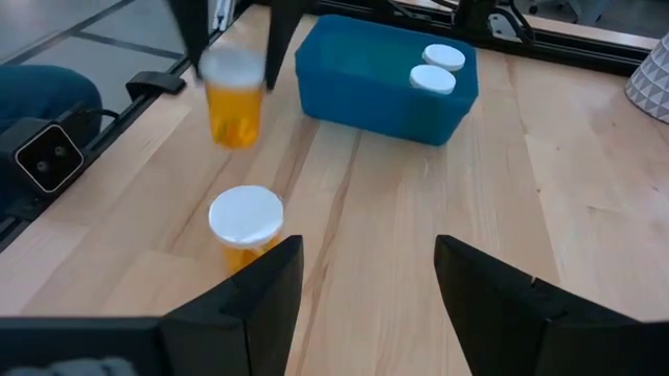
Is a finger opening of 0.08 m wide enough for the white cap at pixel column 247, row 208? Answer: Yes.
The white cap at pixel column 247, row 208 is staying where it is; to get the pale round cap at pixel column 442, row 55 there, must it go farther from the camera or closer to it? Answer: Closer.
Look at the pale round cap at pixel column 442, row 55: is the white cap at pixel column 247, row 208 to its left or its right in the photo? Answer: Left.
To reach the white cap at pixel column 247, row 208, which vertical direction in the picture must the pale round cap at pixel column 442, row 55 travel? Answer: Down.
